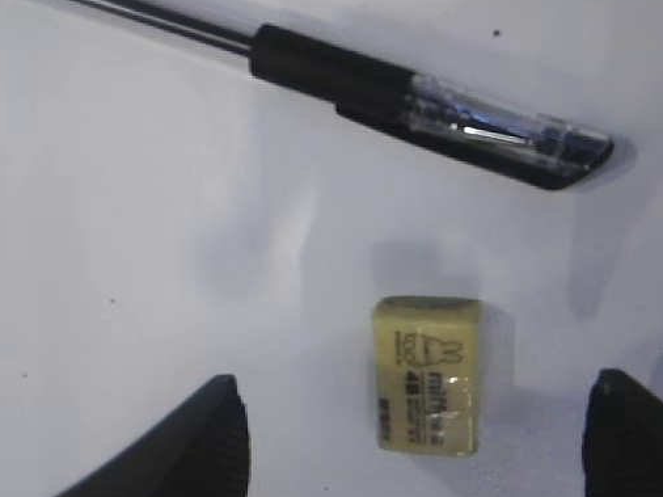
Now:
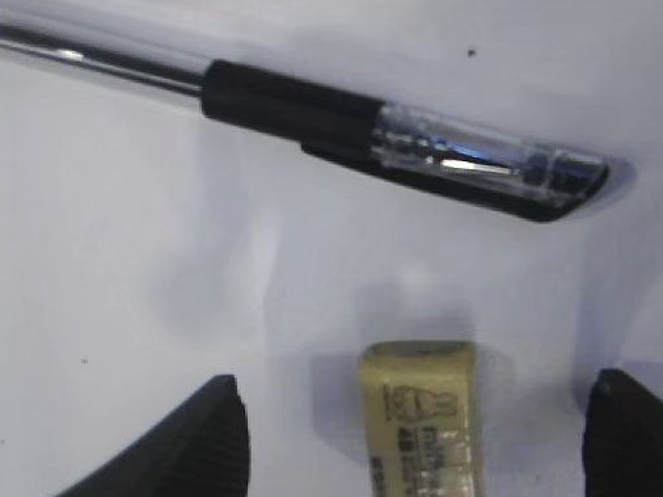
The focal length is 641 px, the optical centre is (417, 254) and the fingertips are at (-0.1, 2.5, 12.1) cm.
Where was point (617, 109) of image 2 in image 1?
[624, 92]
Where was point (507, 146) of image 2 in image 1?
[524, 118]
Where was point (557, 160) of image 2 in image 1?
[568, 134]
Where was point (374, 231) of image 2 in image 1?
[396, 191]
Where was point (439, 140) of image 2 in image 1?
[463, 110]
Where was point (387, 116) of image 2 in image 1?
[417, 84]
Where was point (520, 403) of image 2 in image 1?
[519, 359]
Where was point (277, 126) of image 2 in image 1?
[316, 88]
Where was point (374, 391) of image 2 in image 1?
[386, 336]
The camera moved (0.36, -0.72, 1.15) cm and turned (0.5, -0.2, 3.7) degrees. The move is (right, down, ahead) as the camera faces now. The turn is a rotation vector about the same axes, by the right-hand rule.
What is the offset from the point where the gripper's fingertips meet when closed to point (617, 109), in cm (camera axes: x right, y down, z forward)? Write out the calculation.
Match in image 1: (624, 92)
Lens distortion: small
Without the rotation = (624, 92) rotated by (-0.5, 0.2, -3.7) degrees = (615, 85)
Shift in y = 85 - 109 = -24 px
Pixels from centre = 85 - 254 = -169 px
Depth = (focal length * move down - pixels from centre * move ahead) / shift = (641 * (-0.72) - (-169) * 1.15) / (-24) = (-461.52 - (-194.35)) / (-24) = -267.17 / (-24) = 11.1 cm
Right of the camera = (x - centre x) * depth / focal length = (617 - 417) * 11.1 / 641 = 3.5 cm
Down from the camera = (y - centre y) * depth / focal length = (109 - 254) * 11.1 / 641 = -2.5 cm
From the fingertips = (right, down, depth) - fingertips = (3.5, -2.5, 11.1) - (-0.1, 2.5, 12.1) = (3.6, -5.0, -1.0) cm
Between the fingers? no
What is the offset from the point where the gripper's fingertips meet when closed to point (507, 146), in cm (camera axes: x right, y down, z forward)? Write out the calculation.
Match in image 1: (524, 118)
Lens distortion: small
Without the rotation = (524, 118) rotated by (-0.5, 0.2, -3.7) degrees = (517, 117)
Shift in y = 117 - 146 = -29 px
Pixels from centre = 117 - 254 = -137 px
Depth = (focal length * move down - pixels from centre * move ahead) / shift = (641 * (-0.72) - (-137) * 1.15) / (-29) = (-461.52 - (-157.55)) / (-29) = -303.97 / (-29) = 10.5 cm
Right of the camera = (x - centre x) * depth / focal length = (507 - 417) * 10.5 / 641 = 1.5 cm
Down from the camera = (y - centre y) * depth / focal length = (146 - 254) * 10.5 / 641 = -1.8 cm
From the fingertips = (right, down, depth) - fingertips = (1.5, -1.8, 10.5) - (-0.1, 2.5, 12.1) = (1.6, -4.3, -1.6) cm
Between the fingers? no
